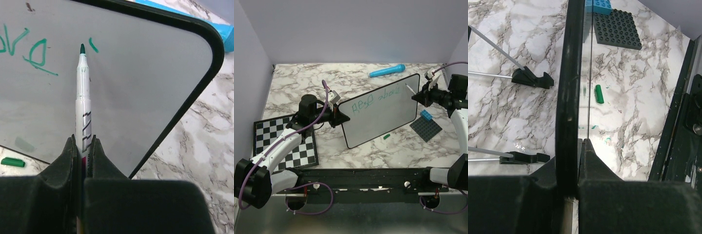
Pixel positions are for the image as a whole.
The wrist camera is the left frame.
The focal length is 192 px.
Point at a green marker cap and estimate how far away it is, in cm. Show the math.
Position in the image: (13, 162)
Endpoints: (1, 160), (25, 163)
Apparent size = √((25 − 1)² + (163 − 160)²) = 24 px
True size ≈ 4.5 cm
Distance = focal length × true size / apparent size = 192 × 4.5 / 24 = 36.0 cm
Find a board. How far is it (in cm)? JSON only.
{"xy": [142, 88], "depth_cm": 14.6}
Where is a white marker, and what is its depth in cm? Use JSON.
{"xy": [82, 97], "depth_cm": 12.1}
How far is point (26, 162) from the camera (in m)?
0.36
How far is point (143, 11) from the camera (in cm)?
10.4
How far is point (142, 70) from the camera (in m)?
0.13
